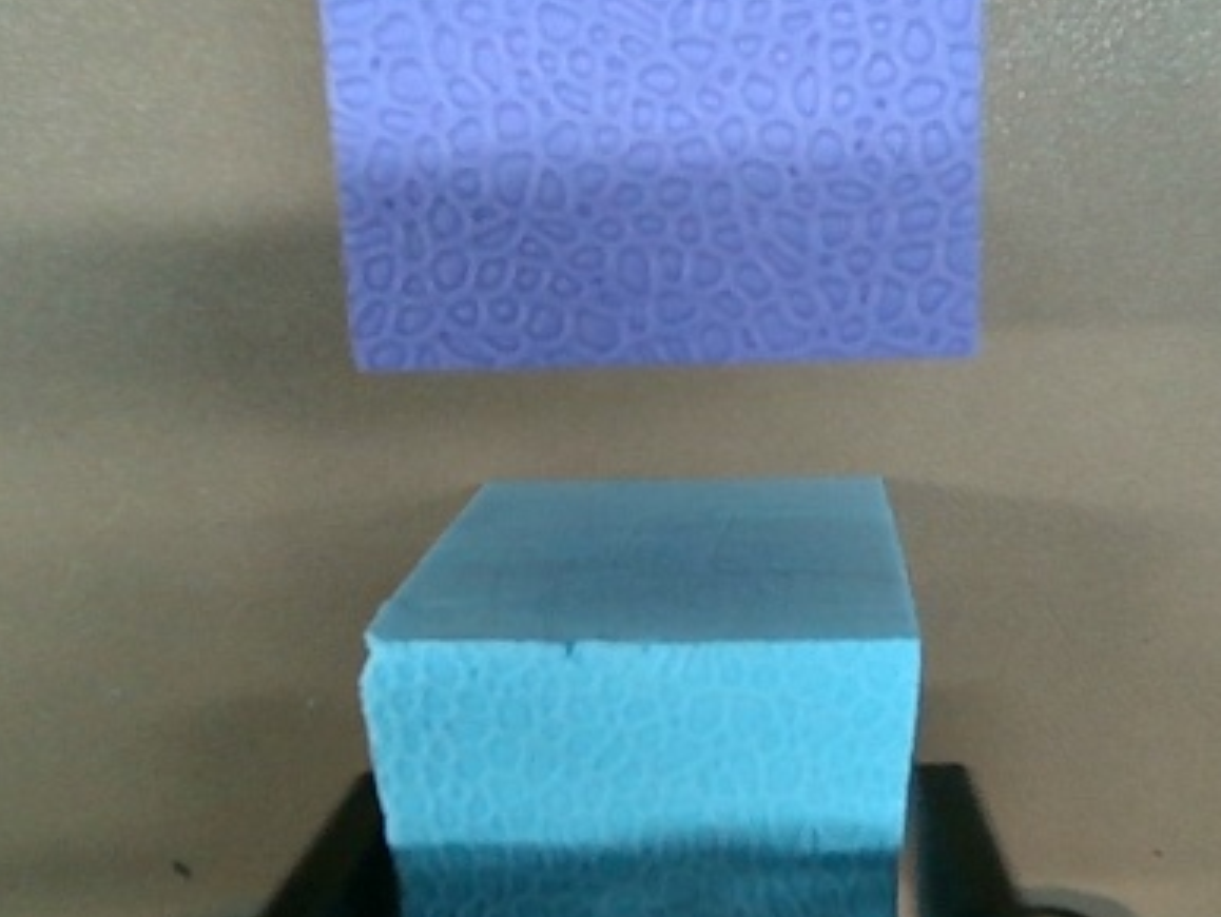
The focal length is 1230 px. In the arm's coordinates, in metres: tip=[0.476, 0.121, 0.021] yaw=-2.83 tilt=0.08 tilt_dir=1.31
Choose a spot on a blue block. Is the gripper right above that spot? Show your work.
Blue block: pixel (643, 836)
Spot straight below the gripper: (670, 858)
Error right in the picture ~ 0.000 m
Error up in the picture ~ 0.021 m
Picture right, in the arm's axes = (cos(yaw), sin(yaw)) = (cos(-2.83), sin(-2.83)) = (-0.952, -0.307)
Picture up, in the arm's axes = (-sin(yaw), cos(yaw)) = (0.307, -0.952)
Move = error right * picture right + error up * picture up = 0.000 * (-0.952, -0.307) + 0.021 * (0.307, -0.952) = (0.006, -0.020) m
Goal = tip + move = (0.476, 0.121) + (0.006, -0.020) = (0.482, 0.101) m
Distance to move = sqrt(0.006**2 + (-0.020)**2) = 0.021 m
Lined up (within 0.02 m)? 0.021 >= 0.02, so no
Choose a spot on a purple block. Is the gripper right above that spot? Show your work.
Purple block: pixel (650, 23)
Spot straight below the gripper: (670, 858)
Error right in the picture ~ 0.004 m
Error up in the picture ~ 0.102 m
Picture right, in the arm's axes = (cos(yaw), sin(yaw)) = (cos(-2.83), sin(-2.83)) = (-0.952, -0.307)
Picture up, in the arm's axes = (-sin(yaw), cos(yaw)) = (0.307, -0.952)
Move = error right * picture right + error up * picture up = 0.004 * (-0.952, -0.307) + 0.102 * (0.307, -0.952) = (0.028, -0.098) m
Goal = tip + move = (0.476, 0.121) + (0.028, -0.098) = (0.504, 0.023) m
Distance to move = sqrt(0.028**2 + (-0.098)**2) = 0.102 m
Lined up (within 0.02 m)? 0.102 >= 0.02, so no
